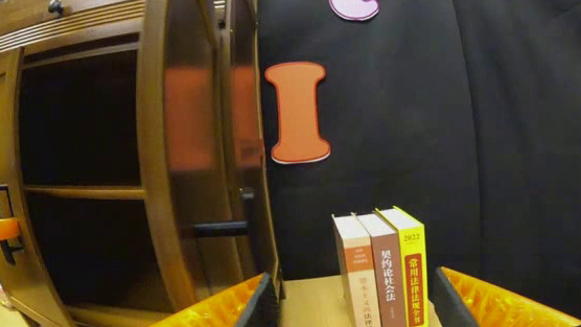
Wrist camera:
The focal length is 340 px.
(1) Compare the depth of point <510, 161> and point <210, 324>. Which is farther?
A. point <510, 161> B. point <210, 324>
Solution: A.
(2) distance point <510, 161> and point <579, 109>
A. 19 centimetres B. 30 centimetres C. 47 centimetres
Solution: B.
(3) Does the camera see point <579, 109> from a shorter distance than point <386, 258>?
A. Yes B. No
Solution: B.
